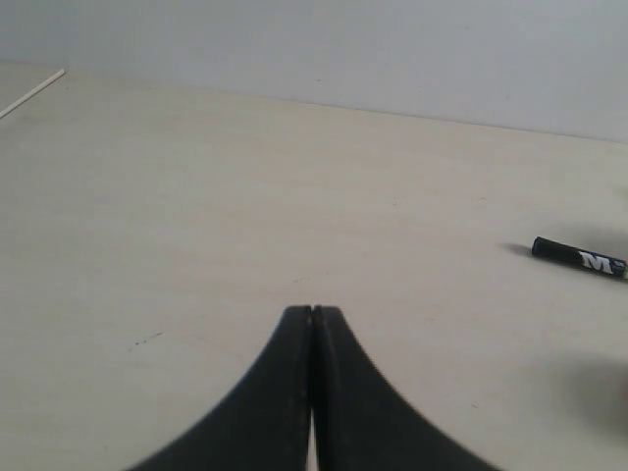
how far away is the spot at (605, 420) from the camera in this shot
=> 30.8 cm
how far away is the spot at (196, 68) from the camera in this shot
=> 64.9 cm
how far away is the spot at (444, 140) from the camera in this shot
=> 61.6 cm
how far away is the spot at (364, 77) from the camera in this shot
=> 64.1 cm
